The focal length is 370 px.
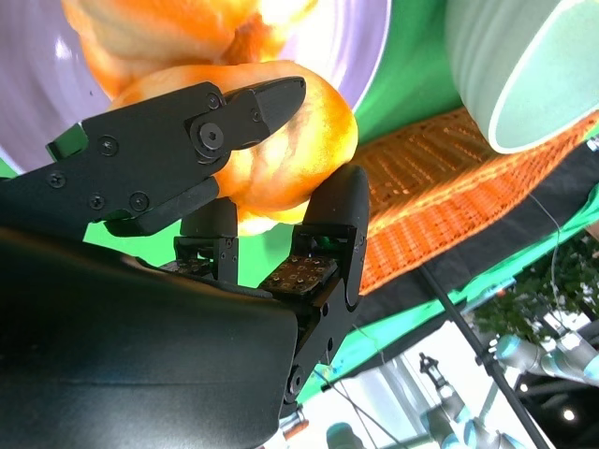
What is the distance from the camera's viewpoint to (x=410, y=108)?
31.7 centimetres

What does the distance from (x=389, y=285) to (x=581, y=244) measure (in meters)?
4.066

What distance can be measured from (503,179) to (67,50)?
1.486 ft

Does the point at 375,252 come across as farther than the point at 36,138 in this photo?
Yes

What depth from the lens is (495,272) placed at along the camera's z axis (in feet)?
3.519

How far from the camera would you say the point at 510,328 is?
3.657 metres

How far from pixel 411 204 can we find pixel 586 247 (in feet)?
15.356

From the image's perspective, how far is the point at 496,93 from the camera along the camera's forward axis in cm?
18.0

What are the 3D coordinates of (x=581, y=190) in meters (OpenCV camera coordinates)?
(0.832, -0.100, 1.076)

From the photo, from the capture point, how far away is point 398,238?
43.9cm

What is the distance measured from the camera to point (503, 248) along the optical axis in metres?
0.998

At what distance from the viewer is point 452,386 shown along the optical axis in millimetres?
1422

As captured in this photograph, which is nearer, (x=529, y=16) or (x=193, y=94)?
(x=193, y=94)

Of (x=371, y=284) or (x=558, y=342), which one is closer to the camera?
(x=371, y=284)

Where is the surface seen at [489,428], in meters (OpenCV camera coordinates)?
(0.772, 0.857, 1.498)

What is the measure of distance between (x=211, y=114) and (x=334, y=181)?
0.055 m

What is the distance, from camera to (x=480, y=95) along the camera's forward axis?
0.641 feet

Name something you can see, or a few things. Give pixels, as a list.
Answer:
- bread (299, 149)
